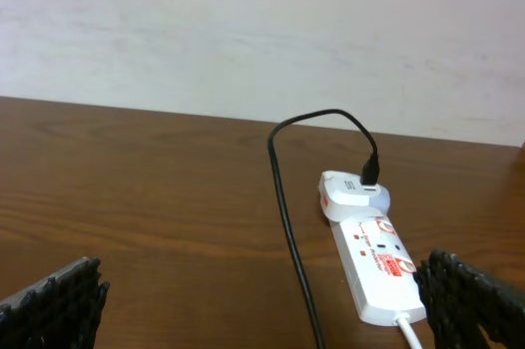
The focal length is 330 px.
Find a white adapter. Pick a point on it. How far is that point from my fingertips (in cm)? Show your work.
Where the fingertips would meet: at (251, 286), depth ≈ 9.5 cm
White adapter: at (356, 203), depth ≈ 34.4 cm
Ahead = object depth − fingertip depth = 34.4 − 9.5 = 24.9 cm
Right of the fingertips ≈ 11.1 cm
Down from the fingertips ≈ 0.4 cm
Distance = √(ahead² + right² + down²) = √(24.9² + 11.1² + 0.4²) = 27.3 cm
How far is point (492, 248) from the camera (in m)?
0.379
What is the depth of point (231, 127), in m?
0.583
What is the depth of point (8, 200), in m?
0.361
